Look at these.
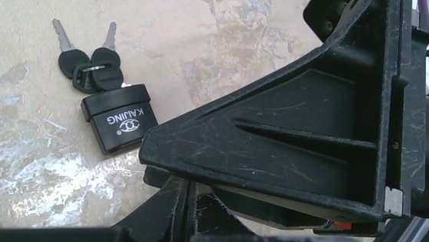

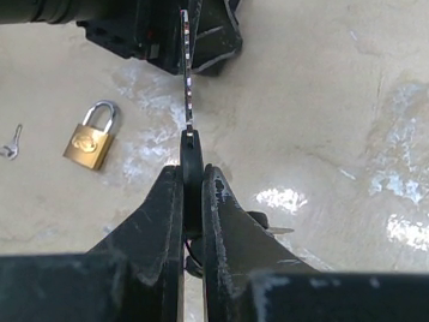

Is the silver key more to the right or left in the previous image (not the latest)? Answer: left
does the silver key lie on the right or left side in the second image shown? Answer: left
